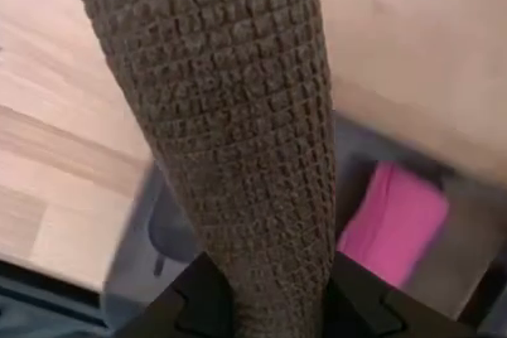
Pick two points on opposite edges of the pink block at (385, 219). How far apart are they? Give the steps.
Actual span ≈ 4.3 cm
Edges: (360, 205), (428, 244)
Span in pixels = √((428 - 360)² + (244 - 205)²) = 78 px
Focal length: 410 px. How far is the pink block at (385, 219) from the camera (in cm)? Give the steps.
Depth = focal length · actual span / span in pixels = 410 · 4.3 / 78 = 22.6 cm
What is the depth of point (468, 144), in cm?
26.5
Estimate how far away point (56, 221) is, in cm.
25.7
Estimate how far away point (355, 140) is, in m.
0.257
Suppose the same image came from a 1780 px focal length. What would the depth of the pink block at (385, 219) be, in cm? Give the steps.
Depth = focal length · actual span / span in pixels = 1780 · 4.3 / 78 = 98.1 cm
